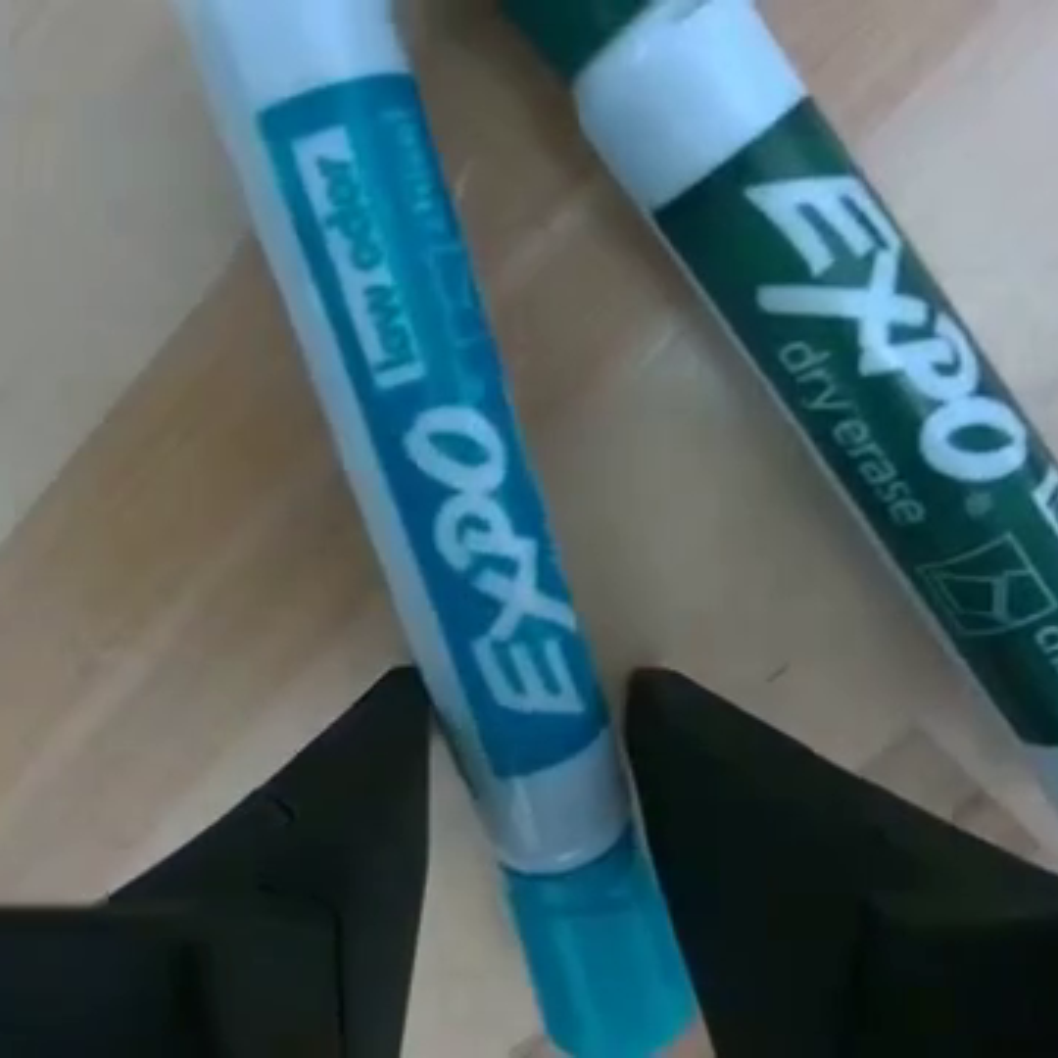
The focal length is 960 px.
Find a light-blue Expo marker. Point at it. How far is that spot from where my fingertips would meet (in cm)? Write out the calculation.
Where the fingertips would meet: at (533, 695), depth ~ 10.9 cm
Light-blue Expo marker: at (421, 442), depth ~ 8.2 cm
Forward = object depth - fingertip depth = 8.2 - 10.9 = -2.7 cm
Right of the fingertips ~ -1.2 cm
Down from the fingertips ~ -2.6 cm
Total distance = sqrt(forward**2 + right**2 + down**2) = sqrt((-2.7)**2 + (-1.2)**2 + (-2.6)**2) = 3.9 cm
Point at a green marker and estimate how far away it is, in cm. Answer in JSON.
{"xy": [909, 412], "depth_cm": 7.9}
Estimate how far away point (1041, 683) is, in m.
0.085
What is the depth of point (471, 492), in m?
0.083
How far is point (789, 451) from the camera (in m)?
0.094
